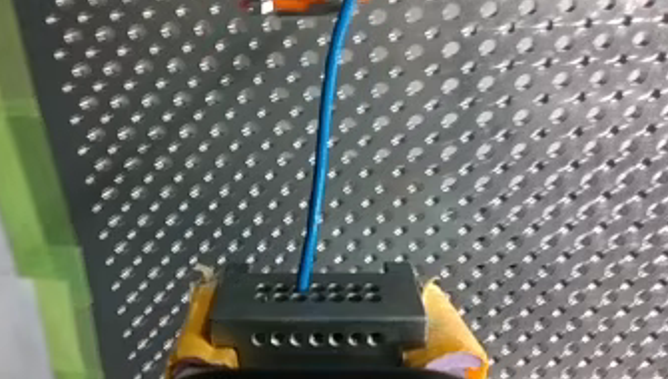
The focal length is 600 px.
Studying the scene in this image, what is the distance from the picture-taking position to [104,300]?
0.423 meters

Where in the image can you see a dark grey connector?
[318,314]

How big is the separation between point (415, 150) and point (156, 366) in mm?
250

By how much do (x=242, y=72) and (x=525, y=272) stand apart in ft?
0.714

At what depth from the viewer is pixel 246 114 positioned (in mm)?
366

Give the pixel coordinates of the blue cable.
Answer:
(322,148)

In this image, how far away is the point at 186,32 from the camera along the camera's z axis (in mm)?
351

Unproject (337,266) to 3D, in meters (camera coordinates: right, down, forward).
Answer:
(0.003, 0.051, 0.399)

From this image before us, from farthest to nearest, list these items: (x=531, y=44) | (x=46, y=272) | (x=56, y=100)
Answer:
(x=46, y=272) > (x=56, y=100) > (x=531, y=44)

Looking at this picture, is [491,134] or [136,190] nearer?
[491,134]

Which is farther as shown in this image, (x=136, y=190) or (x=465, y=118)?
(x=136, y=190)

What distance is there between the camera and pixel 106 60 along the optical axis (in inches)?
14.20

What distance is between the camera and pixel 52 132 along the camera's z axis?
14.95 inches

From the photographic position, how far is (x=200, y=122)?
370 millimetres

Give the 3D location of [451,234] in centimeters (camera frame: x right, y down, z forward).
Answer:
(7.5, 2.9, 38.4)

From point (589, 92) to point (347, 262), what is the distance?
0.574 ft

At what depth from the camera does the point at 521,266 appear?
38.9 cm

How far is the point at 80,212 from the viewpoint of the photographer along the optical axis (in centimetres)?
39.9

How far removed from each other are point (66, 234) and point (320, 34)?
8.66 inches
